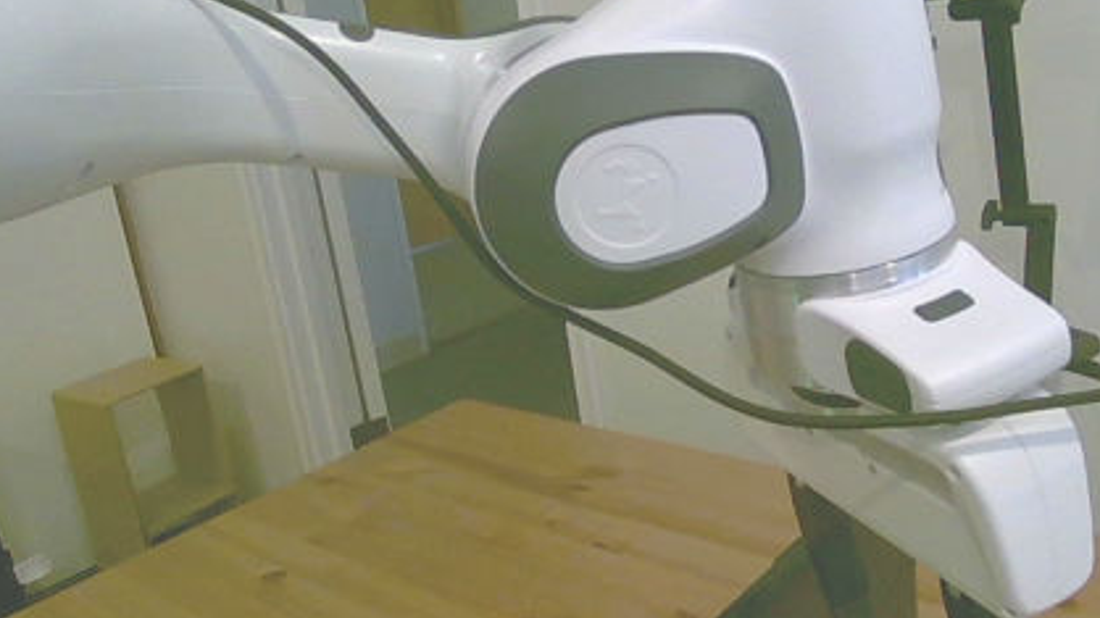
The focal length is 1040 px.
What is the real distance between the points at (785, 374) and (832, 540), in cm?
13.2
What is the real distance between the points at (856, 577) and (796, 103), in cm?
26.1
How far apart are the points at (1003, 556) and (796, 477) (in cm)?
15.8
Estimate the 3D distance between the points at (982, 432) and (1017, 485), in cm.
2.0
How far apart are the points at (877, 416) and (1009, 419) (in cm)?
4.6
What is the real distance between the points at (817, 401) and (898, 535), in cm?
6.2
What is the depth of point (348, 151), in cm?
42.9
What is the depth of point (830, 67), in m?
0.343
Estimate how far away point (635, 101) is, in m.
0.321
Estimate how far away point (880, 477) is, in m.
0.407
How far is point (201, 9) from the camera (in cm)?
38.8
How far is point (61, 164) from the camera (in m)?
0.334
